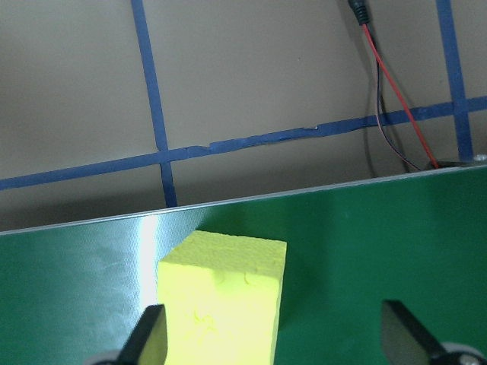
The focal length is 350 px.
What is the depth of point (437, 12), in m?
0.26
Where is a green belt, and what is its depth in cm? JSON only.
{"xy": [380, 252], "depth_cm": 21.3}
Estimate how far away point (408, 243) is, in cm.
21.0
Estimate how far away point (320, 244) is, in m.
0.22
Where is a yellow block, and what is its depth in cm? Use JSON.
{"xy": [221, 300], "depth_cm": 18.0}
